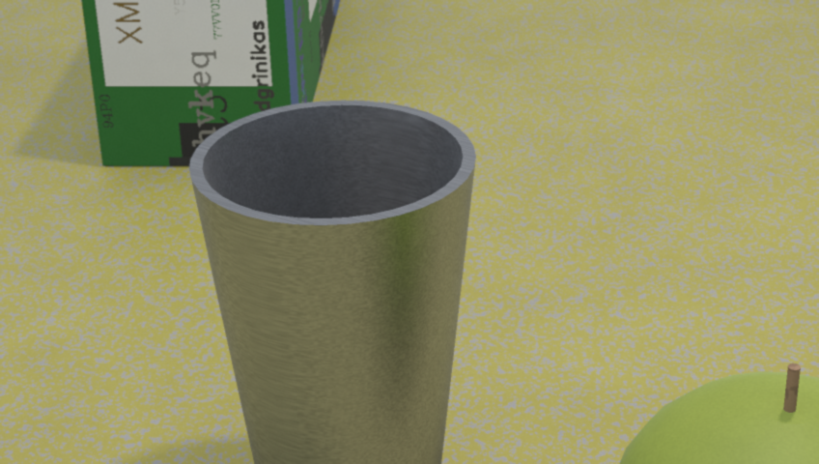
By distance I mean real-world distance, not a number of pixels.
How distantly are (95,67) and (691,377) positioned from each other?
0.795 feet

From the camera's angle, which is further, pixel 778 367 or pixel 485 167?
pixel 485 167

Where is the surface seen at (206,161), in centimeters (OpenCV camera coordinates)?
(-4.7, -1.6, 37.2)

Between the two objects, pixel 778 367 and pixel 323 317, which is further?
pixel 778 367

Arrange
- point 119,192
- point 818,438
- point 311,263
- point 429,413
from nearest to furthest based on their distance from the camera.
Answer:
point 818,438 → point 311,263 → point 429,413 → point 119,192

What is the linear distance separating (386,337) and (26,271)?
19.6 centimetres

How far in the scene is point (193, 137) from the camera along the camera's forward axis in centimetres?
57.4

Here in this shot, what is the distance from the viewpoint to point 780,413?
1.050ft

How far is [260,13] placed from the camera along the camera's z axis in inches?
21.66

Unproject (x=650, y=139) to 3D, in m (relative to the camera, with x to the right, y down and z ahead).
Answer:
(0.089, -0.034, 0.592)

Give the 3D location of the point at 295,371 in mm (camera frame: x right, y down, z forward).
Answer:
(-26, 32, 365)

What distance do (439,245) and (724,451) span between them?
0.08 m

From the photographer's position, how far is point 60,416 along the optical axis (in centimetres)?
44.3

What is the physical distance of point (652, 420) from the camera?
33.9 cm

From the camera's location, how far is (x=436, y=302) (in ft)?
1.20

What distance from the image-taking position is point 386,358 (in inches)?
14.31

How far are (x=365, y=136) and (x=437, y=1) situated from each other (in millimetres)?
340

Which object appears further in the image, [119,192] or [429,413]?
[119,192]

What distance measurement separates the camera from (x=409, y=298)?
14.07 inches

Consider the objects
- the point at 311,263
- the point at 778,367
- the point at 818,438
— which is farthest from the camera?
the point at 778,367

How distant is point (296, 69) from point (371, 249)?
0.25m

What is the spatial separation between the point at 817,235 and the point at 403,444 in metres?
0.20

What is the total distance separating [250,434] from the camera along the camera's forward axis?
1.287 ft
